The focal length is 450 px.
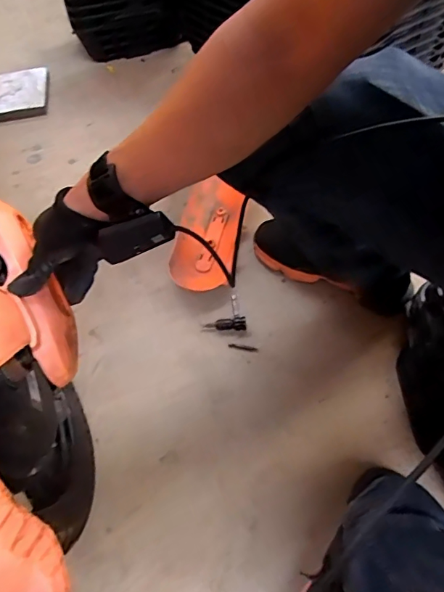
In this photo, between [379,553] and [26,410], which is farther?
[26,410]

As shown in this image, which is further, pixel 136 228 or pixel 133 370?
pixel 133 370

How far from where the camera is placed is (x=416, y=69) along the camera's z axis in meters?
0.423

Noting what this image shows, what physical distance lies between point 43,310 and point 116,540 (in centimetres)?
32.9

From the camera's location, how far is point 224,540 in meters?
0.613

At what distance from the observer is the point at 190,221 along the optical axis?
855 millimetres

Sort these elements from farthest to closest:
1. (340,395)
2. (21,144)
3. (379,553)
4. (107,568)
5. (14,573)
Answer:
(21,144) > (340,395) > (107,568) > (379,553) > (14,573)

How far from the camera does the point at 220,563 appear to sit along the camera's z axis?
600 mm

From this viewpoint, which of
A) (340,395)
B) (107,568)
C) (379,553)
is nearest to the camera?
(379,553)

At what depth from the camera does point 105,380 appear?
71.9 centimetres

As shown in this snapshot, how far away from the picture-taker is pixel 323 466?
2.157ft

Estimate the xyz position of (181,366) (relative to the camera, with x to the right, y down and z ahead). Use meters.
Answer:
(-0.068, 0.107, 0.728)

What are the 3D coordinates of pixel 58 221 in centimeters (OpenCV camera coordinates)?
(-16.5, -7.5, 43.8)

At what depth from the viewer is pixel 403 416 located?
0.686 m

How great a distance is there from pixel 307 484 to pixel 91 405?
1.071 feet

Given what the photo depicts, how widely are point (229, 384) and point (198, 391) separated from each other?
0.159 feet

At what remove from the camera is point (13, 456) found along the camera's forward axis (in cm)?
47.3

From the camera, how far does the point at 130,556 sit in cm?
60.3

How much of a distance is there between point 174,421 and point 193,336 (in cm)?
13.5

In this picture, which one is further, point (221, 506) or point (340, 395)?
point (340, 395)

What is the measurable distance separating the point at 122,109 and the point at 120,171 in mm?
797

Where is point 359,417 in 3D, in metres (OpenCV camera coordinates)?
(0.193, 0.170, 0.691)

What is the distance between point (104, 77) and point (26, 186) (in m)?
0.424
